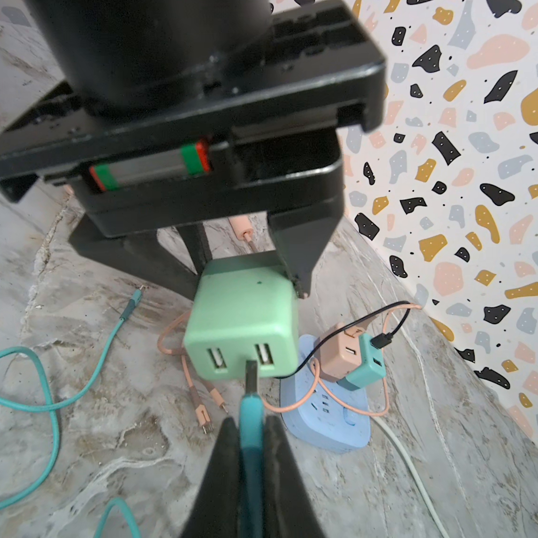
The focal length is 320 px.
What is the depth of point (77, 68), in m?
0.07
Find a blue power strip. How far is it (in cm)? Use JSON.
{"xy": [320, 423], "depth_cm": 29.7}
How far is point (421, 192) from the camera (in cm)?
59.3
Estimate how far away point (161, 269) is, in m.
0.11
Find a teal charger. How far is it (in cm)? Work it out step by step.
Pixel: (367, 374)
Endpoints: (356, 389), (376, 347)
Apparent size = √((376 - 356)² + (389 - 347)²) = 47 px
True size ≈ 4.5 cm
Distance = focal length × true size / apparent size = 320 × 4.5 / 47 = 30.6 cm
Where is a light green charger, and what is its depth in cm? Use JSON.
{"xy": [241, 327], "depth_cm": 11.0}
